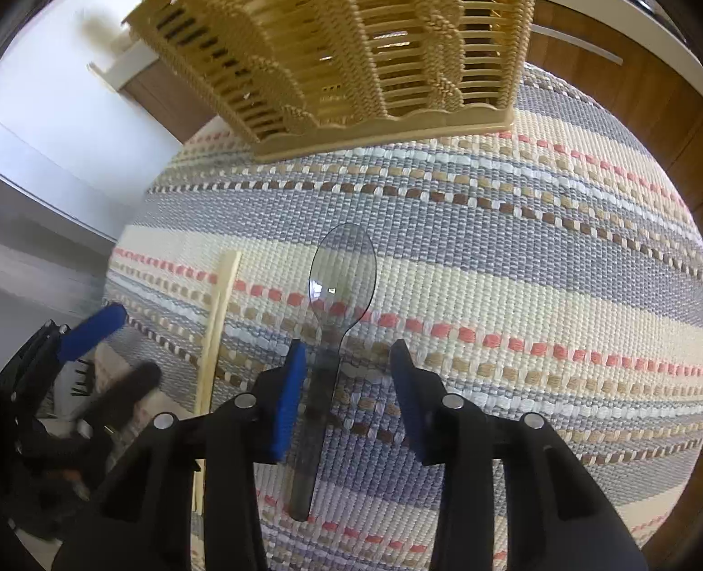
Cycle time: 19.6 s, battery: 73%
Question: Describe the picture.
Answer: A black gripper with blue parts is over a striped woven cloth holding a clear spoon, a thin wooden stick and a tan basket.

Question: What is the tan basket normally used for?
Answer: It is used for holding or storing things.

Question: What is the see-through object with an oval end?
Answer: A clear plastic spoon.

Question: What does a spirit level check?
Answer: It checks whether a surface is level or upright.

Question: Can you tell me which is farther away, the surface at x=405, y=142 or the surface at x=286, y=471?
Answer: The farther one is the surface at x=405, y=142.

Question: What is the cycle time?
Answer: The cycle time is 19.6 seconds.

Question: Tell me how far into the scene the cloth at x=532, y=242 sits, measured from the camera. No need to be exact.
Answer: Somewhere near 12 cm.

